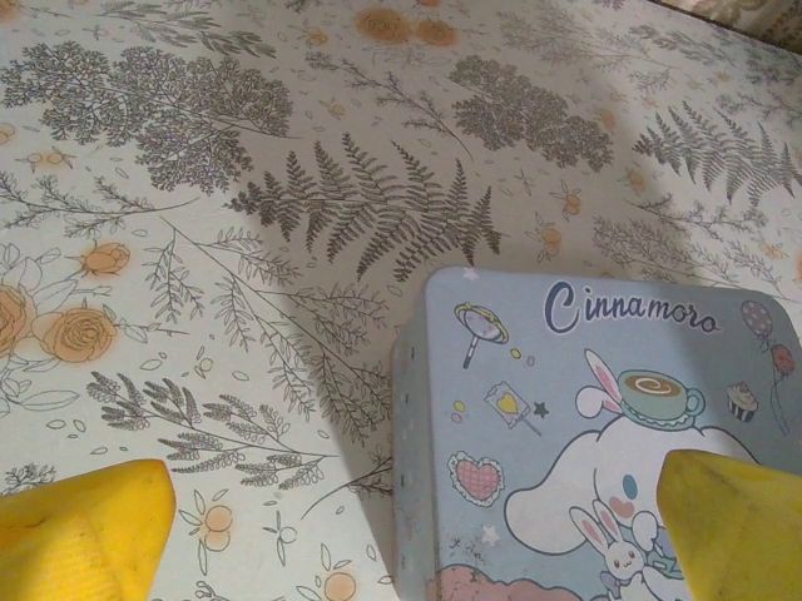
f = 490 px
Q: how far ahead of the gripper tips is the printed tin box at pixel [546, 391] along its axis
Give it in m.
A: about 0.076 m
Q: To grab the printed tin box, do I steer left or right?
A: right
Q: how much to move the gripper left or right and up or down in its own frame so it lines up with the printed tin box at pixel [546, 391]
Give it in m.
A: right by 0.049 m, down by 0.035 m
